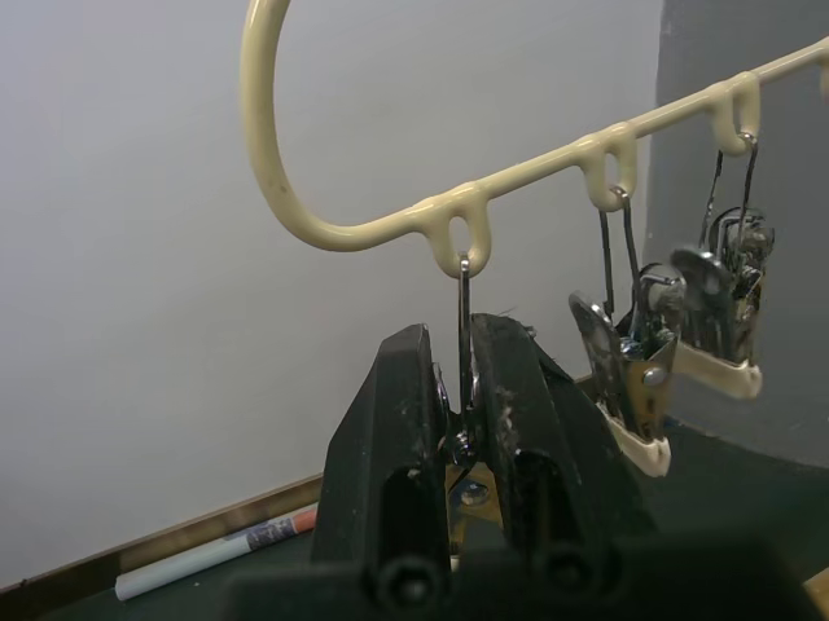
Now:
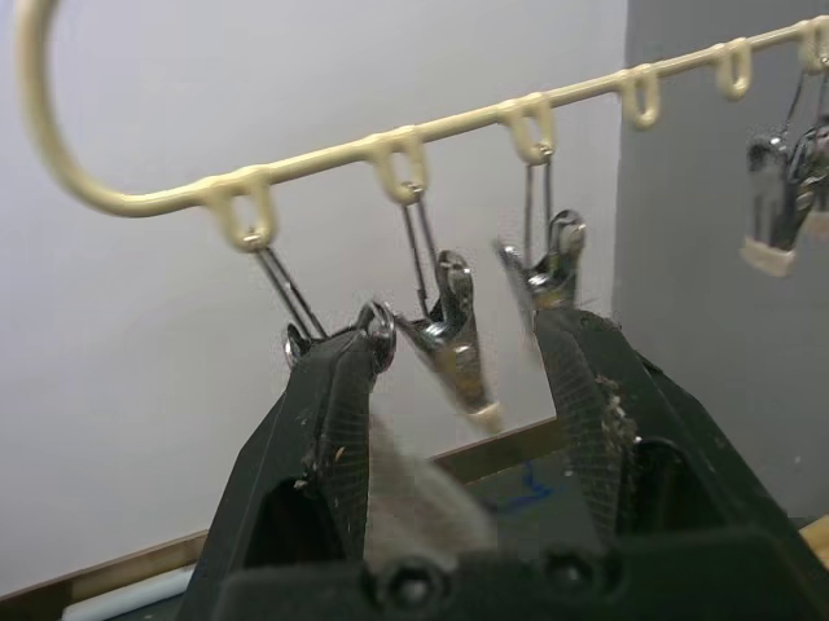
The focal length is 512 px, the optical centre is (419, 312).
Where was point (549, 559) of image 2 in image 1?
on the gripper
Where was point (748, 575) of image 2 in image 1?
on the gripper
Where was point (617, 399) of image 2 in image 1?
on the gripper
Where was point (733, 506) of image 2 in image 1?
on the gripper
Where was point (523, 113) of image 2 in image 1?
moved
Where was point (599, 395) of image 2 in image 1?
on the gripper
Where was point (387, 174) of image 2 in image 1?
moved
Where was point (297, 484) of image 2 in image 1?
on the gripper
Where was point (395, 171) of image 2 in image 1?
moved
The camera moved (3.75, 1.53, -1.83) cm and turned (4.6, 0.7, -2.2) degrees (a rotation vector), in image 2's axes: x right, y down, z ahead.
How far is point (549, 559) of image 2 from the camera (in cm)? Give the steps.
In image 1: it moves with the camera, so can't triangulate
Depth by eye ≈ 6.0 cm
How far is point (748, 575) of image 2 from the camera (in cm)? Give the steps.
In image 1: it moves with the camera, so can't triangulate
Depth by eye ≈ 5.2 cm
